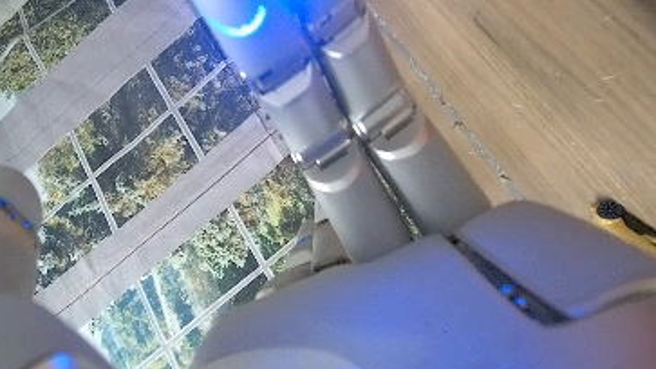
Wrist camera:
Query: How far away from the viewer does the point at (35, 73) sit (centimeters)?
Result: 84.4 cm.
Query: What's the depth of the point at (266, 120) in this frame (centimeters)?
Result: 70.1 cm.
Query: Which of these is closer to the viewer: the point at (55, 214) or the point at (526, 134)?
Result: The point at (526, 134).
